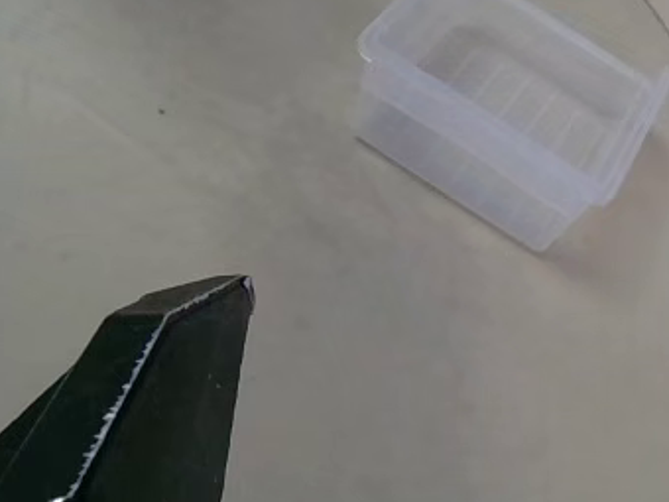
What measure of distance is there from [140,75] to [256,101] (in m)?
0.04

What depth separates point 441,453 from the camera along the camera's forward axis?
8.96 inches

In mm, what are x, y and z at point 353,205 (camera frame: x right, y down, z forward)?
(7, -16, 275)

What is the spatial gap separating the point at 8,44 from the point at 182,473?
0.24 meters

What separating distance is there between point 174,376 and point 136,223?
178mm

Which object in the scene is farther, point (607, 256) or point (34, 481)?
point (607, 256)

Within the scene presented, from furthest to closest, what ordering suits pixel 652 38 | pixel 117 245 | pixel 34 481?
pixel 652 38
pixel 117 245
pixel 34 481

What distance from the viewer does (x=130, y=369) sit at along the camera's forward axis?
72mm

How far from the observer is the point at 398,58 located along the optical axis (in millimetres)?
265

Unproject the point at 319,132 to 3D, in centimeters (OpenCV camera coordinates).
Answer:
(-0.5, -4.4, 29.0)

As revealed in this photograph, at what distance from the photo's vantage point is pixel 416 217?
279 millimetres

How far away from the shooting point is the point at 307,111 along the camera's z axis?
0.966 feet

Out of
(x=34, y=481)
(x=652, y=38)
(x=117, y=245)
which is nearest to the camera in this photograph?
(x=34, y=481)

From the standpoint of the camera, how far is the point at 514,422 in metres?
0.24

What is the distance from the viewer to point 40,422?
6.8 cm

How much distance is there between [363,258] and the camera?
26.3 cm

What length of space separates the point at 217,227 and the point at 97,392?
7.41 inches

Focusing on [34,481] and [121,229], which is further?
[121,229]

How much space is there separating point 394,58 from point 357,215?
5.6 centimetres

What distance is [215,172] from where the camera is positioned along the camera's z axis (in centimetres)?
26.8

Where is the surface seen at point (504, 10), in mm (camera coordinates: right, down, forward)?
(76, -108, 337)

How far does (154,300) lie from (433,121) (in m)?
0.19

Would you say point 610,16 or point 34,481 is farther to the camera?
point 610,16
